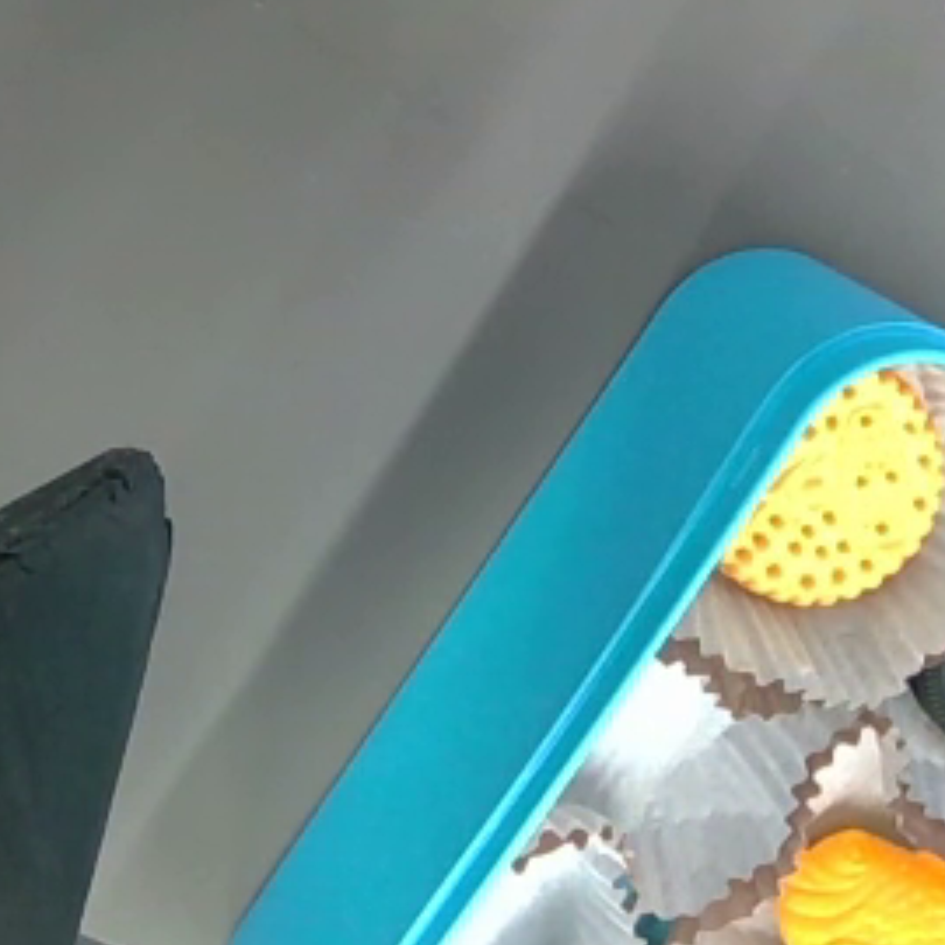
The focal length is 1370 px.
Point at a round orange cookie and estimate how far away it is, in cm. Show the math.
Position in the image: (838, 495)
Opposite edges: (785, 604), (923, 398)
Size in the image = √((923 - 785)² + (604 - 398)²) = 248 px
Actual size ≈ 4.5 cm
Depth = focal length · actual size / size in the image = 1370 · 4.5 / 248 = 24.9 cm
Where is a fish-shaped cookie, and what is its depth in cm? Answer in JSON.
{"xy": [915, 932], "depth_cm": 25.6}
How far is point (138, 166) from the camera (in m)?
0.217
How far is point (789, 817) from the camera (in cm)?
24.2
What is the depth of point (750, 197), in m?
0.241
